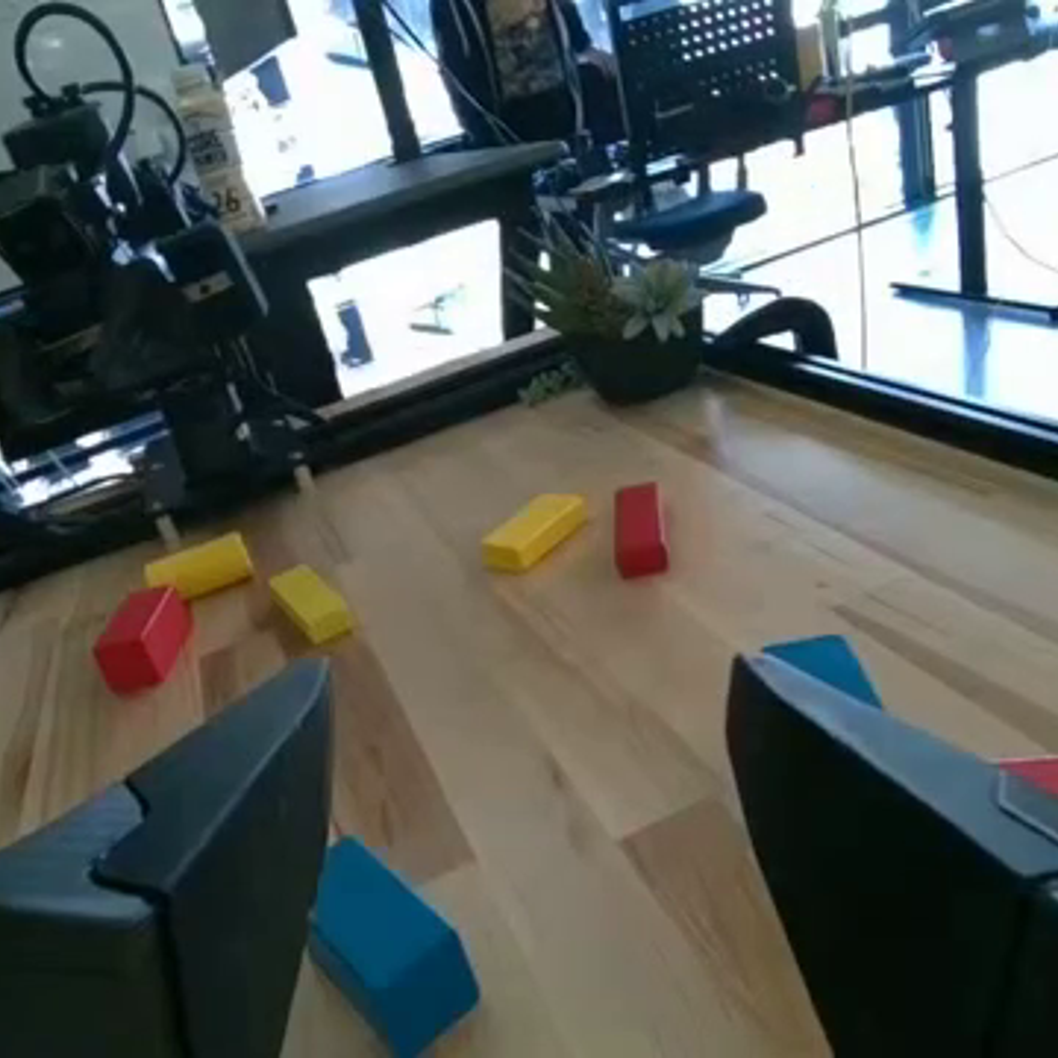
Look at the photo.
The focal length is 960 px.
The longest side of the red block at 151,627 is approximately 7 cm.
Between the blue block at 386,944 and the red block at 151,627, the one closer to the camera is the blue block.
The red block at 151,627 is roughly 4 cm across.
